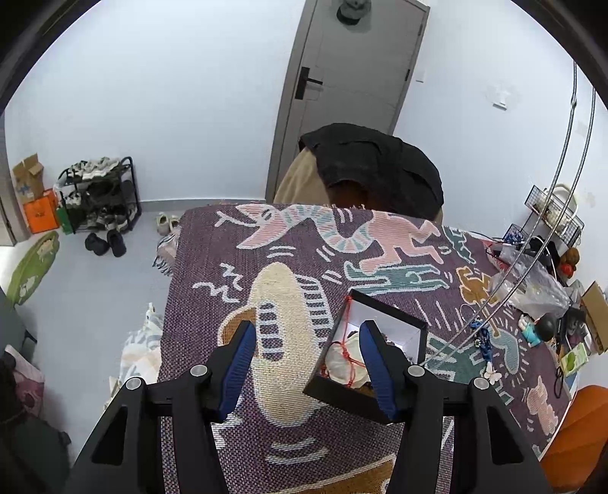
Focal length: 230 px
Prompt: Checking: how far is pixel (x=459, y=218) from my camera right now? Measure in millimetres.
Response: 1052

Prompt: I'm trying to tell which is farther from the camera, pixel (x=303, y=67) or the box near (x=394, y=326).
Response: pixel (x=303, y=67)

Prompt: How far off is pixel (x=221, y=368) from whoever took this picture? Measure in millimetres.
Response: 77

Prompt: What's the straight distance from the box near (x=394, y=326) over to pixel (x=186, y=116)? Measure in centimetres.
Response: 158.7

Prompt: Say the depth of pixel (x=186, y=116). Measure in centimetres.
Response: 112.7

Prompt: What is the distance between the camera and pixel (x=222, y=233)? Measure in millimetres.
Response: 363

